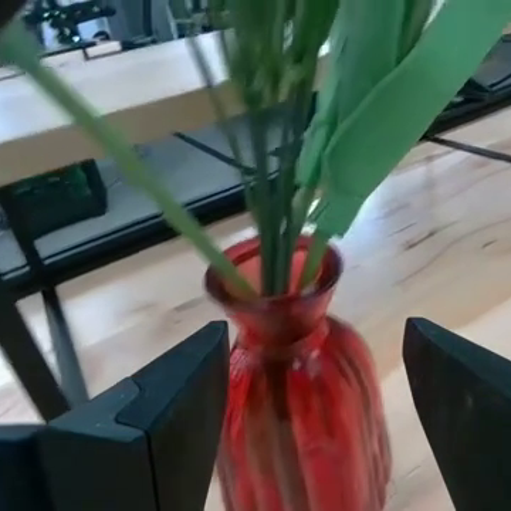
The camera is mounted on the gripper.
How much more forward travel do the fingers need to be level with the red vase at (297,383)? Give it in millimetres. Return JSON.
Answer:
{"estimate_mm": 11}
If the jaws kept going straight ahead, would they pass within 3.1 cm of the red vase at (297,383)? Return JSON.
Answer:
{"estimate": true}
